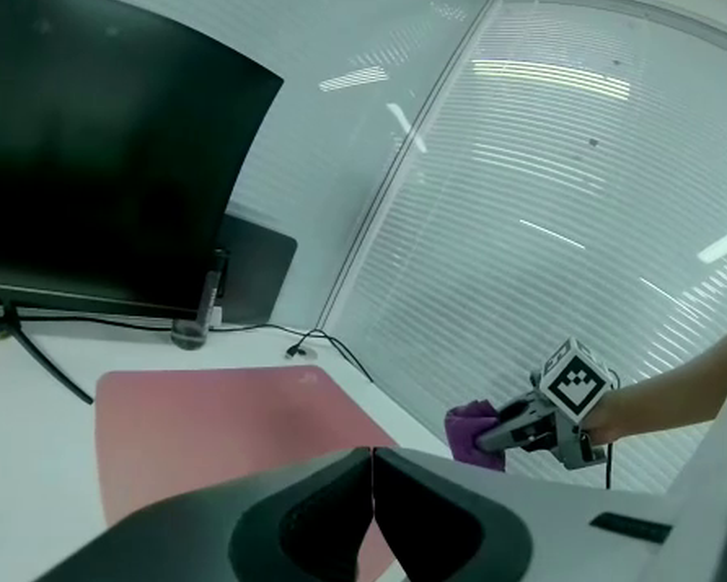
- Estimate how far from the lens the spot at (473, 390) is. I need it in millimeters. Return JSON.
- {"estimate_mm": 518}
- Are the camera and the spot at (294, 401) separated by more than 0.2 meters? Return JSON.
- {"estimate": true}
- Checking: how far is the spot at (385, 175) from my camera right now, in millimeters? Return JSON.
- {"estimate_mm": 746}
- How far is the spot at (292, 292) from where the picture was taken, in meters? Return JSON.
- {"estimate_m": 0.70}
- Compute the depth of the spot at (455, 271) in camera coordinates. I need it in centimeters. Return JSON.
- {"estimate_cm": 60}
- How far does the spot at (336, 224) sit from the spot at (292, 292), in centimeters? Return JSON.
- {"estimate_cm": 23}
